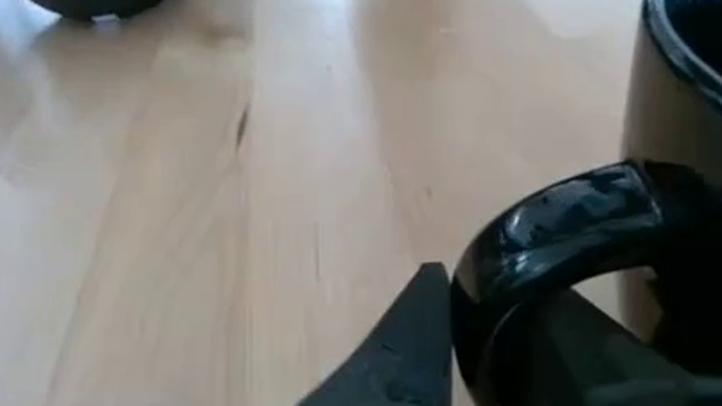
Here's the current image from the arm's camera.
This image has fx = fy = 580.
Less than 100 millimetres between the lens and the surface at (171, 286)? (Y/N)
N
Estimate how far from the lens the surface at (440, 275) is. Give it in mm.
roughly 102 millimetres
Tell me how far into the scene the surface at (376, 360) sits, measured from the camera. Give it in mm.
roughly 71 millimetres
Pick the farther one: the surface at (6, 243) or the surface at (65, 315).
the surface at (6, 243)
